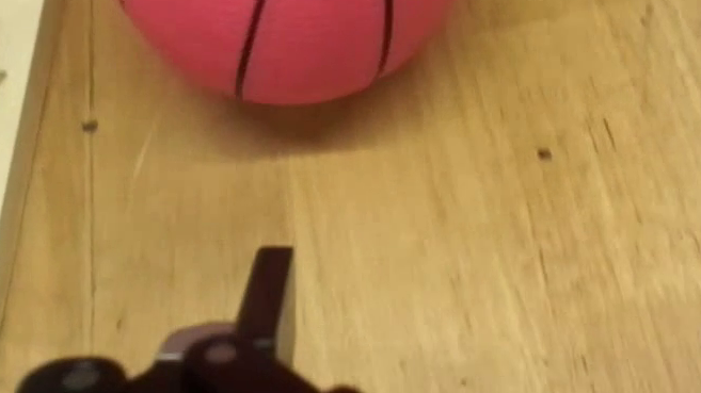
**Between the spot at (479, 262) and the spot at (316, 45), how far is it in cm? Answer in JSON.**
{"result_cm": 9.3}

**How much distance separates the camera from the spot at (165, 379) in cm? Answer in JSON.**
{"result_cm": 11.7}

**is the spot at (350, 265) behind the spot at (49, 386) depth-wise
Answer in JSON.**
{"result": true}

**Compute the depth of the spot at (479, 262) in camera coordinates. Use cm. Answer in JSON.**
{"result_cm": 26.4}

